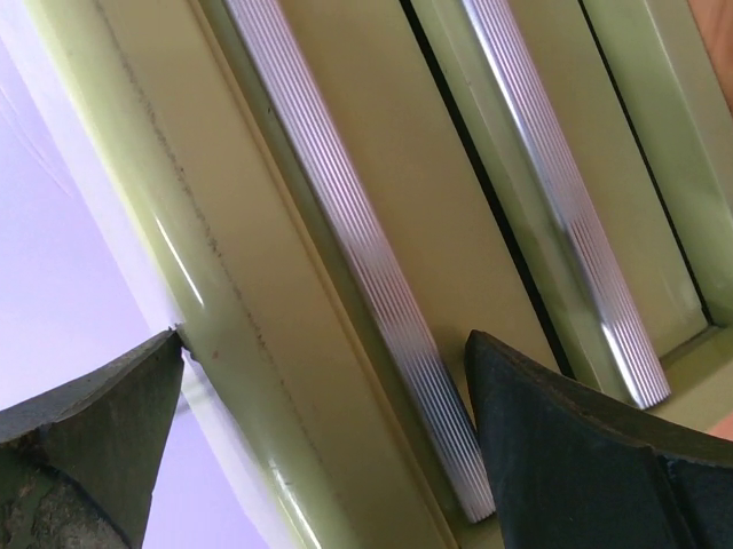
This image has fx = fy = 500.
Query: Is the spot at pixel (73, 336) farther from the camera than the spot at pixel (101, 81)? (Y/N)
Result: Y.
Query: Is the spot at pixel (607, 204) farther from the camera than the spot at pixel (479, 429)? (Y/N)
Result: Y.
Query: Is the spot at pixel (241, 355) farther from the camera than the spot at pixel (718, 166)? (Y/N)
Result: N.
